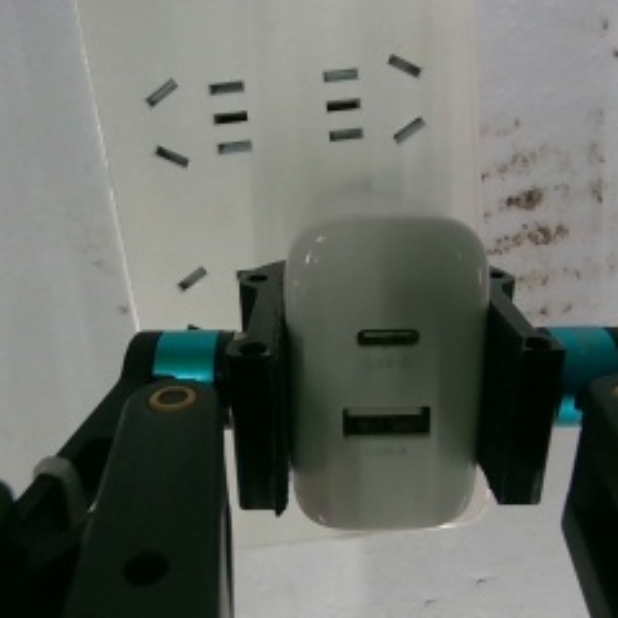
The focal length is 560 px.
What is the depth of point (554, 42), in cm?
14.9
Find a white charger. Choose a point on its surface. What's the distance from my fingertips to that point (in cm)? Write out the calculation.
Where the fingertips would meet: at (360, 341), depth ≈ 11.2 cm
White charger: at (387, 274), depth ≈ 8.6 cm
Forward = object depth - fingertip depth = 8.6 - 11.2 = -2.6 cm
Right of the fingertips ≈ 0.2 cm
Down from the fingertips ≈ -1.2 cm
Straight-line distance = sqrt(forward^2 + right^2 + down^2) = sqrt((-2.6)^2 + 0.2^2 + (-1.2)^2) = 2.9 cm
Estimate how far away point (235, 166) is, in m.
0.13
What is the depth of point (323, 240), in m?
0.09
